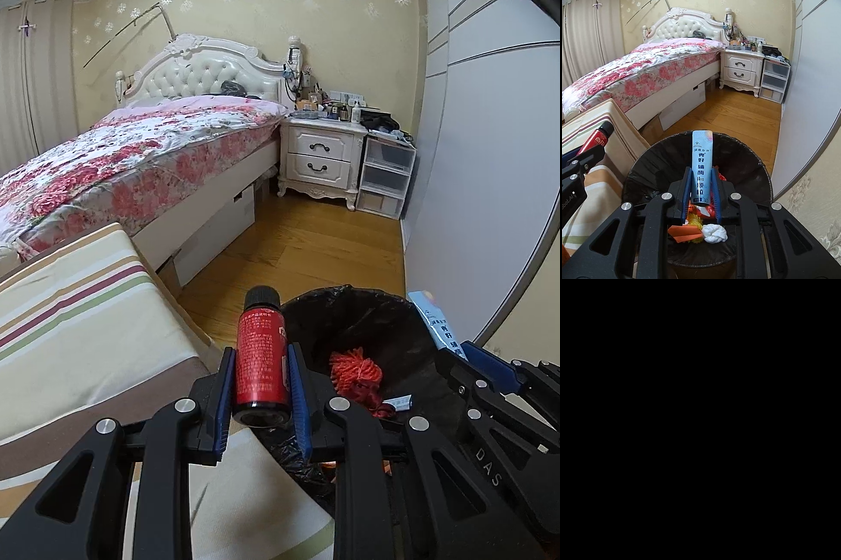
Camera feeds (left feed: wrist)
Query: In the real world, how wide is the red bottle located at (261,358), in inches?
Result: 0.9 in
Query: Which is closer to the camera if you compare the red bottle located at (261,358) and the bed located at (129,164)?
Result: The red bottle
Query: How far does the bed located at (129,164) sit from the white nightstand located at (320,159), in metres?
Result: 1.230 m
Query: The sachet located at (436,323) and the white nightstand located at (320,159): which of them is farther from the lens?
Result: The white nightstand
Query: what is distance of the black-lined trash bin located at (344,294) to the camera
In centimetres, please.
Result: 31.7 cm
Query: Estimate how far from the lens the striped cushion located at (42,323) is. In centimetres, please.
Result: 19.0 cm
